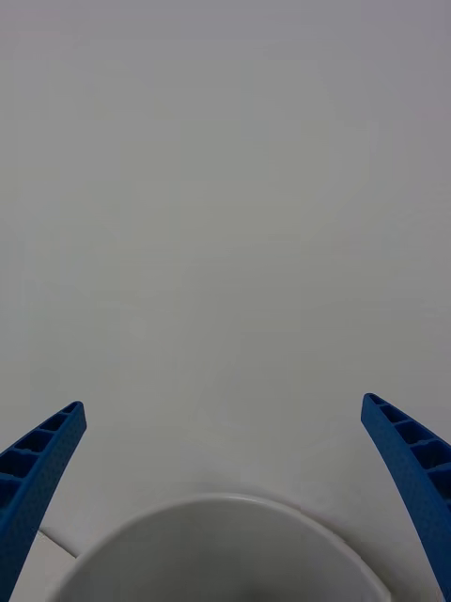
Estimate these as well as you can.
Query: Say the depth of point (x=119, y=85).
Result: Maybe 255 mm.
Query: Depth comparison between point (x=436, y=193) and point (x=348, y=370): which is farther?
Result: Point (x=348, y=370) sits farther back.
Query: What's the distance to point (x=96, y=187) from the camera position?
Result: The camera is 287 mm from point (x=96, y=187).
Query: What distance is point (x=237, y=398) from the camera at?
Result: The camera is 273 mm from point (x=237, y=398).
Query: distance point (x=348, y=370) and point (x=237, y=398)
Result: About 86 mm apart.
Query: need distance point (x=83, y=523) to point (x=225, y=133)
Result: Looks like 459 mm.
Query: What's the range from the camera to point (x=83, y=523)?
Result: It's about 439 mm away.
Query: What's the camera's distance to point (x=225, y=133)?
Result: 226 mm from the camera.
